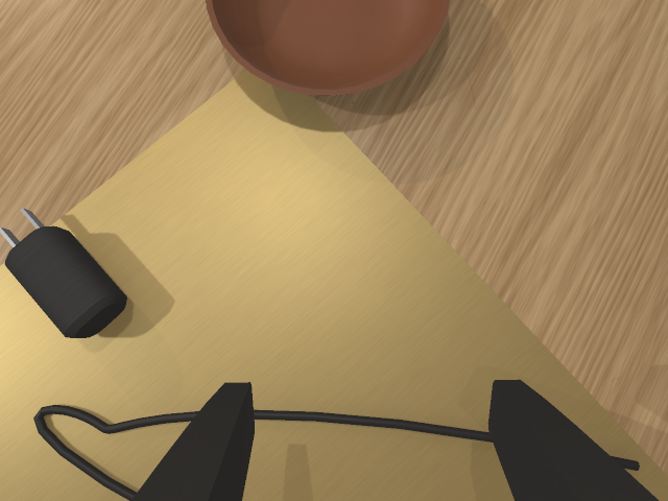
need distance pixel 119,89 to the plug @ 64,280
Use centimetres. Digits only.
10.3
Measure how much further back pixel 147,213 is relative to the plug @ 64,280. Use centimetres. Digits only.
3.1
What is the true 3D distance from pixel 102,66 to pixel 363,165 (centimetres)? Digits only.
14.3
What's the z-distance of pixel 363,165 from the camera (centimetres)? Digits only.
23.4
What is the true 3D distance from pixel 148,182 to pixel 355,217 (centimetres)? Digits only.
10.2
